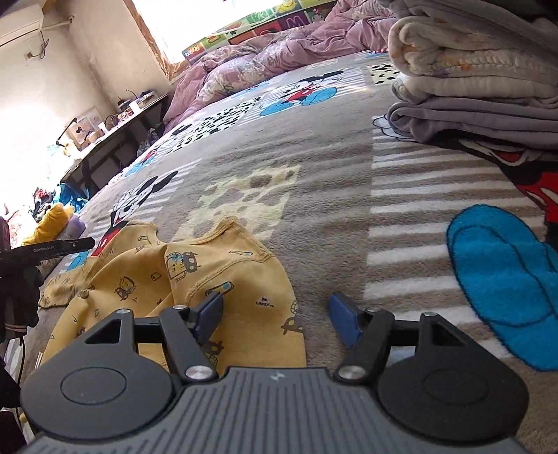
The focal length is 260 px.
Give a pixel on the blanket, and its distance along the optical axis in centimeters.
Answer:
(314, 175), 26.4 centimeters

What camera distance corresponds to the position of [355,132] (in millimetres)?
299

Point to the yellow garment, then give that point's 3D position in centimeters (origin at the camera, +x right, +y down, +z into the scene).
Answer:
(216, 279), at (-3.8, 2.8, 16.4)

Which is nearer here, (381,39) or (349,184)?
(349,184)

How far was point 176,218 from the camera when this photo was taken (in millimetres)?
326

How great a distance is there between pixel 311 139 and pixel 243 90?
0.961 meters

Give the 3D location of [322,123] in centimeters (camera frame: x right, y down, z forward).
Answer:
(6.9, -16.7, 35.8)

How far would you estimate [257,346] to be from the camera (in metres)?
0.137

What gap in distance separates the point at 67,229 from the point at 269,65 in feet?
3.642

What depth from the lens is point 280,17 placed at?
112.1 cm

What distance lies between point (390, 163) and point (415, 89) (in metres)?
0.088

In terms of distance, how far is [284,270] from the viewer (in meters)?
0.185

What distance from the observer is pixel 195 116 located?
108.7 cm

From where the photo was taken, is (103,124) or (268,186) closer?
(268,186)

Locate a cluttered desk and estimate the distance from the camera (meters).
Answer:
(105,140), 1.301 meters

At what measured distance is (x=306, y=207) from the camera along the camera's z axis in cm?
22.8

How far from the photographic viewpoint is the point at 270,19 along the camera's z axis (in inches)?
44.93

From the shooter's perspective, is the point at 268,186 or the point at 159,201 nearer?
the point at 268,186

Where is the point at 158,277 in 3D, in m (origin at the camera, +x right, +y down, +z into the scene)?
(-0.112, 0.040, 0.228)

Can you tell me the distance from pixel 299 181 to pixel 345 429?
246 millimetres
